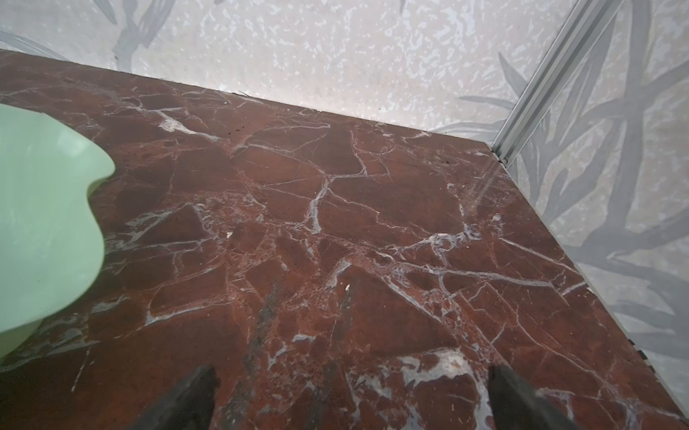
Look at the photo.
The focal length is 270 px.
In this photo, does the surface at x=666, y=40 lie less than 0.67 m from the point the shot was taken from?
A: Yes B: No
A: Yes
Who's closer to the camera, the surface at x=235, y=329 or the surface at x=242, y=62?
A: the surface at x=235, y=329 B: the surface at x=242, y=62
A: the surface at x=235, y=329
What's the 3D distance the surface at x=519, y=5 to the surface at x=242, y=62?
A: 0.183 m B: 0.387 m
B: 0.387 m
Does the surface at x=210, y=154 appear closer to the camera than the surface at x=263, y=40 in this picture?
A: Yes B: No
A: Yes
The surface at x=59, y=379 further away than the surface at x=519, y=5?
A: Yes B: No
B: No
I'd like to know the distance between the surface at x=666, y=40 and the surface at x=210, y=154.
A: 0.938 m B: 1.767 m C: 0.498 m D: 3.328 m
C: 0.498 m
Give me the direct distance from the surface at x=59, y=379 to the surface at x=235, y=329.
A: 0.038 m B: 0.056 m C: 0.083 m
C: 0.083 m
